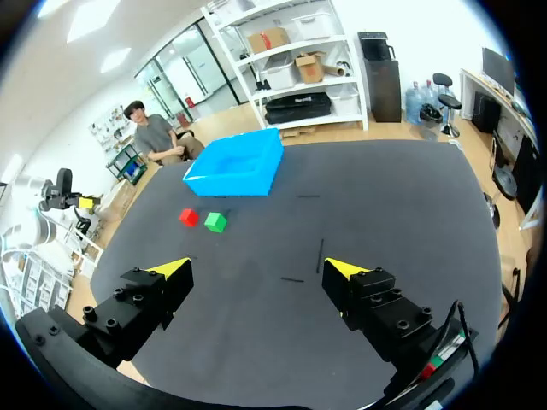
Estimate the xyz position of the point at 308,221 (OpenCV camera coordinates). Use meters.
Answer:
(0.079, 0.040, 0.310)

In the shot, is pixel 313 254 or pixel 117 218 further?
pixel 117 218

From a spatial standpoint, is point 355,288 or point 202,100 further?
point 202,100

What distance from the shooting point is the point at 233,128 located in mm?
2566

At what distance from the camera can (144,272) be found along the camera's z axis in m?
0.072

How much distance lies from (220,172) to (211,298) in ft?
1.156

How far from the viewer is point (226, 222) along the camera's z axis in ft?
1.258

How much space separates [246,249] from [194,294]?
137mm

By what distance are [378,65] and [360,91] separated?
1.164 ft

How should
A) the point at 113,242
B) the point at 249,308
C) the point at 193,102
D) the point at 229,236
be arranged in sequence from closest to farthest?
the point at 249,308 → the point at 229,236 → the point at 113,242 → the point at 193,102

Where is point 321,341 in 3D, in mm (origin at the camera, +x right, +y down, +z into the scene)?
(76, 188, 175)

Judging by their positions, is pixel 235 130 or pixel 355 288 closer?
pixel 355 288

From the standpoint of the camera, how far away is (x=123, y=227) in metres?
0.585

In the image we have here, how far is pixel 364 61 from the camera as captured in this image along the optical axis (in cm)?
116.0

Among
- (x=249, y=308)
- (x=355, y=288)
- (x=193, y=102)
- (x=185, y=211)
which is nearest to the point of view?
(x=355, y=288)

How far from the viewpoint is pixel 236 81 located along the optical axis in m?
3.089

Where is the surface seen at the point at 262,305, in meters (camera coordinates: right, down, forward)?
(-0.002, 0.161, 0.241)

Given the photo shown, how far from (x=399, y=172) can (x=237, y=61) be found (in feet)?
10.910

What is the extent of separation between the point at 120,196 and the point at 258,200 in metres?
3.165

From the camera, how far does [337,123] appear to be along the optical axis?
1.726m

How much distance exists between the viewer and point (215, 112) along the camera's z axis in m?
3.714

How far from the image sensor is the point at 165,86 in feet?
10.589

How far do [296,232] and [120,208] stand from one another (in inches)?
127.26
